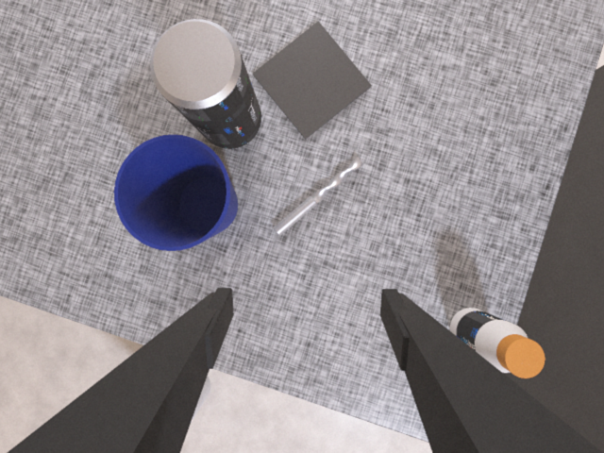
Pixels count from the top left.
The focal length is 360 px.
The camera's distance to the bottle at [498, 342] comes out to 28.7 cm.
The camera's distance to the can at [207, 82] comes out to 25.2 cm.
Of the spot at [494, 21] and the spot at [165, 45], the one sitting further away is the spot at [494, 21].
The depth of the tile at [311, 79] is 37.0 cm.
